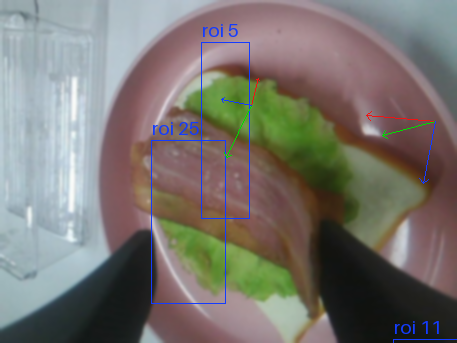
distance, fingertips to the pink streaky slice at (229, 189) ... 2.4 inches
